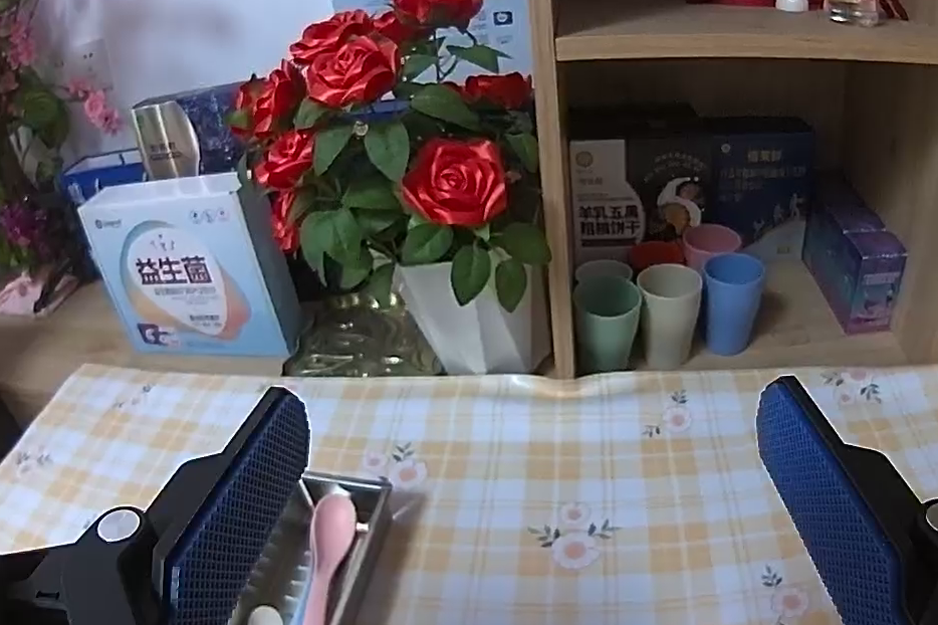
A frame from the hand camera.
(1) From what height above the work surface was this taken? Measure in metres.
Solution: 0.434 metres
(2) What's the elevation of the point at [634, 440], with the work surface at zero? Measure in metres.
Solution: 0.000 metres
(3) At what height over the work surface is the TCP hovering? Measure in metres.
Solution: 0.343 metres
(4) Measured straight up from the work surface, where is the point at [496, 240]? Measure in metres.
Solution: 0.198 metres
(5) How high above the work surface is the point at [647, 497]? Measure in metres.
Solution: 0.000 metres
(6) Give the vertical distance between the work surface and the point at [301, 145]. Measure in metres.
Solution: 0.297 metres
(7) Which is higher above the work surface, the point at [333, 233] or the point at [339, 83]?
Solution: the point at [339, 83]
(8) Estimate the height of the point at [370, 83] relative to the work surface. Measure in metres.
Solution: 0.346 metres
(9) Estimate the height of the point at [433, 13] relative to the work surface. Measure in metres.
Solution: 0.378 metres
